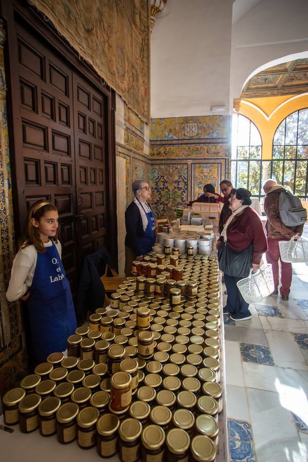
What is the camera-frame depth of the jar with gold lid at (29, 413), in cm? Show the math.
Opposite edges: (30, 393), (26, 433)
Physical size parallel to the image plane: about 15.7 cm
Size in pixels = sqrt((30 - 26)^2 + (433 - 393)^2) = 40 px
Focal length: about 270 px
Depth = focal length * physical size / size in pixels = 270 * 15.7 / 40 = 106.0 cm
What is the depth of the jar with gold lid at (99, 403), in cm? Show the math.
Opposite edges: (101, 390), (101, 413)
Physical size parallel to the image plane: about 9.4 cm
Size in pixels = 413 - 390 = 23 px
Depth = focal length * physical size / size in pixels = 270 * 9.4 / 23 = 110.3 cm
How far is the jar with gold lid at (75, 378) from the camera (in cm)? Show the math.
Opposite edges: (82, 370), (71, 383)
Physical size parallel to the image plane: about 7.6 cm
Size in pixels = sqrt((82 - 71)^2 + (383 - 370)^2) = 17 px
Depth = focal length * physical size / size in pixels = 270 * 7.6 / 17 = 120.7 cm
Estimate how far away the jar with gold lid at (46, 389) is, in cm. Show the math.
Opposite edges: (54, 381), (40, 396)
Physical size parallel to the image plane: about 8.9 cm
Size in pixels = sqrt((54 - 40)^2 + (396 - 381)^2) = 21 px
Depth = focal length * physical size / size in pixels = 270 * 8.9 / 21 = 114.4 cm
